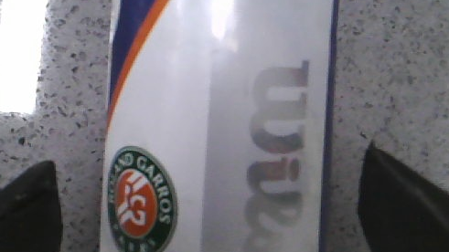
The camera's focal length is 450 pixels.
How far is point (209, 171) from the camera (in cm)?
9.6
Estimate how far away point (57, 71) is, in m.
0.176
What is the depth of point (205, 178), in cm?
9.6
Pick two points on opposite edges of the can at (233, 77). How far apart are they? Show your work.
True size ≈ 5.2 cm
Endpoints: (110, 71), (332, 83)
Size in pixels = √((332 - 110)² + (83 - 71)²) = 222 px
